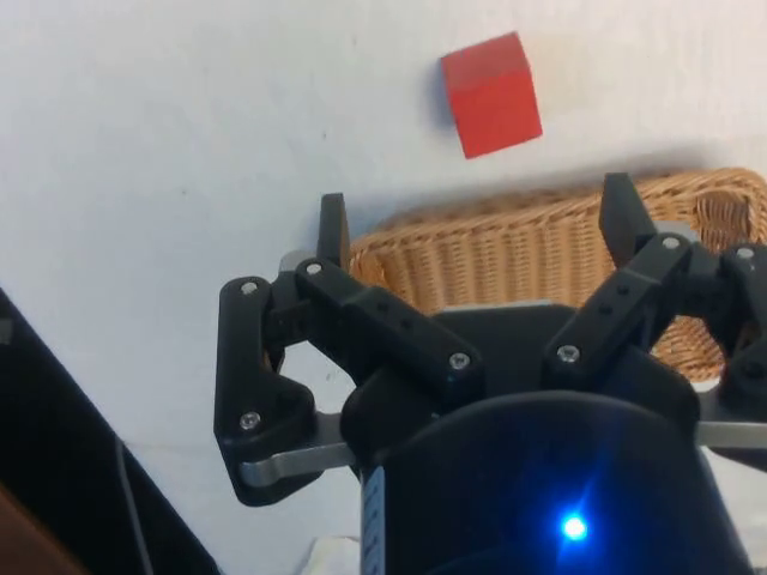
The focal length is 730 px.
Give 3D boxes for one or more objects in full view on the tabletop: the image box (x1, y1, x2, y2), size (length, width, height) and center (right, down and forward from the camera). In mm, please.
- red cube: [442, 32, 543, 158]; [49, 49, 49]; [66, -121, 457] mm

